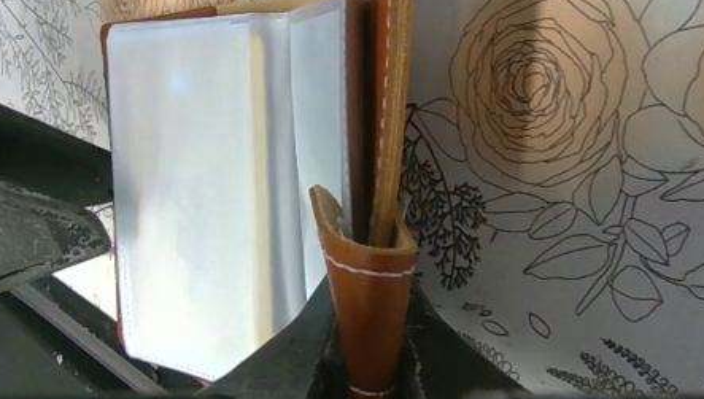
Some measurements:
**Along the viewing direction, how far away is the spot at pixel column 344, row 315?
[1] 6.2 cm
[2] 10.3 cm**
2

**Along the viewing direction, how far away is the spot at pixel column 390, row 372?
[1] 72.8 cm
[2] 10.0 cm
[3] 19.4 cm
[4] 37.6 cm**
2

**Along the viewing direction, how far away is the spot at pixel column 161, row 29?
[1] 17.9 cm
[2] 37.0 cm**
1

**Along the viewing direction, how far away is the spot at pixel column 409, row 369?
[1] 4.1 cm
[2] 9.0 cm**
2

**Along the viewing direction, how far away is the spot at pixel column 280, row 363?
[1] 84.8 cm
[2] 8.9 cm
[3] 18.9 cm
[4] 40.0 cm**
2

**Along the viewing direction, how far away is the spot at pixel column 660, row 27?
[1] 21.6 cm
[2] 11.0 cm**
2

